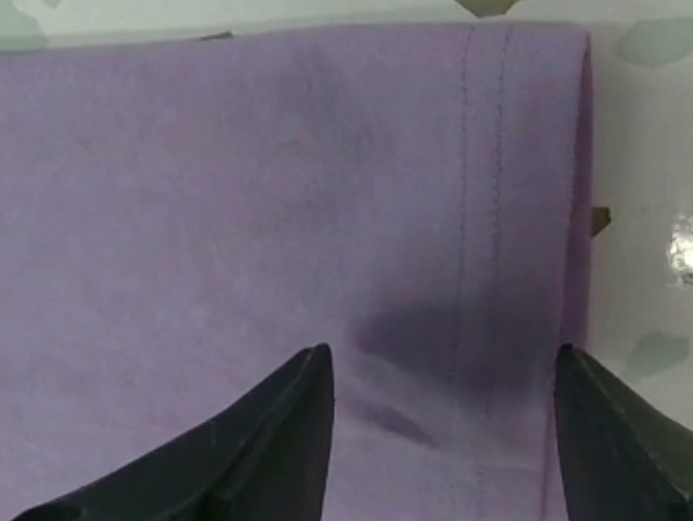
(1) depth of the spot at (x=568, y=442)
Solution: about 4.9 inches
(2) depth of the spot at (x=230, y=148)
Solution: about 6.3 inches
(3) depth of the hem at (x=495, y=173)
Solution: about 5.8 inches
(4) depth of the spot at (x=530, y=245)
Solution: about 6.0 inches
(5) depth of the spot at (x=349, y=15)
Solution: about 5.7 inches
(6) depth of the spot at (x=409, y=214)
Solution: about 6.2 inches
